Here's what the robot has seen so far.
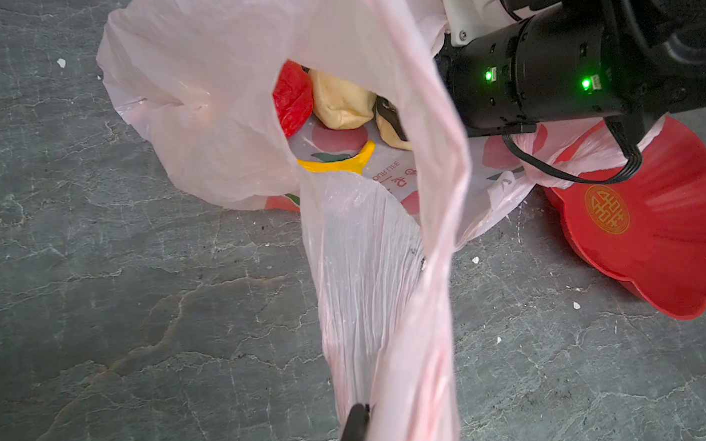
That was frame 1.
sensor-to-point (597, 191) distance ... 38.5 centimetres
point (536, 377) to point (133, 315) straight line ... 33.7 centimetres
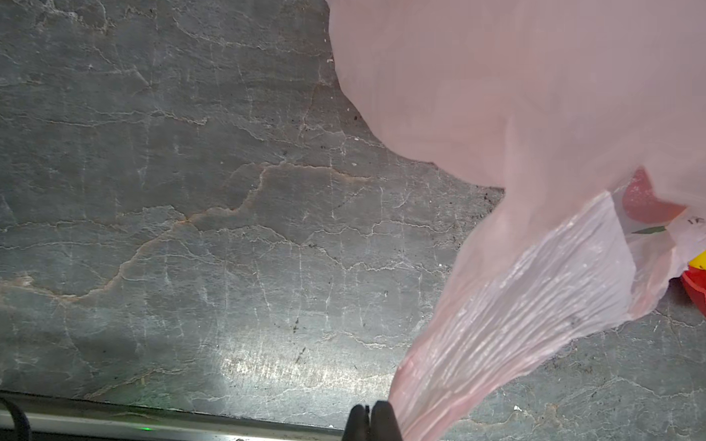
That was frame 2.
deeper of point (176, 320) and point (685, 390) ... Point (685, 390)
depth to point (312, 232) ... 25.8 centimetres
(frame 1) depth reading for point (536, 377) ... 28.8 centimetres
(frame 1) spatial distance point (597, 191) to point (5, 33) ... 62.4 centimetres
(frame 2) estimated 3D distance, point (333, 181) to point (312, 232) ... 4.0 centimetres
